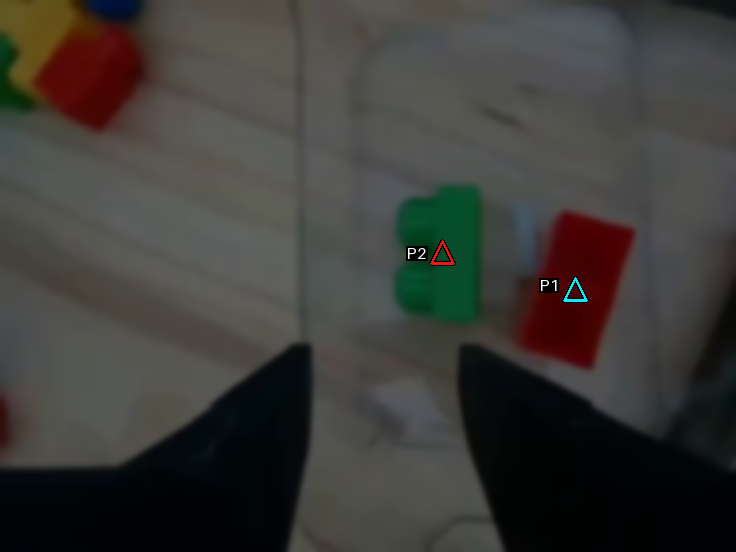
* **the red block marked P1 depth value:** 0.218 meters.
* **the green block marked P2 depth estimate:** 0.238 meters.
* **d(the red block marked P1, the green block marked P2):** 0.061 meters.
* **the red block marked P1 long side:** 0.064 meters.
